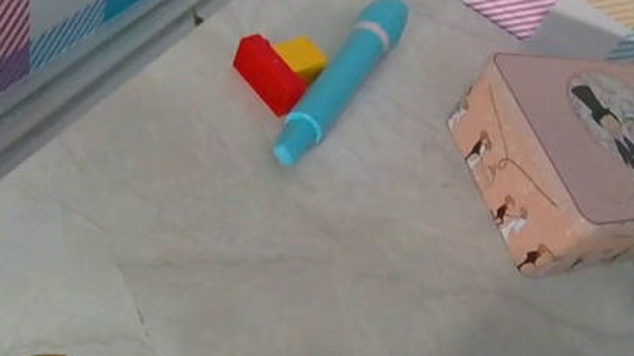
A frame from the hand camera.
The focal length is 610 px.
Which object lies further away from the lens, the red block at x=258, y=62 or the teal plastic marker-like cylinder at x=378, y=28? the teal plastic marker-like cylinder
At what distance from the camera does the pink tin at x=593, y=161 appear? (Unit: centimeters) It's 48.2 centimeters away.
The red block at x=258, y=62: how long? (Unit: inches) Roughly 2.7 inches.
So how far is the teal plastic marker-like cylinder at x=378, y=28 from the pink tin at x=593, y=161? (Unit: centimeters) It comes to 22.3 centimeters.
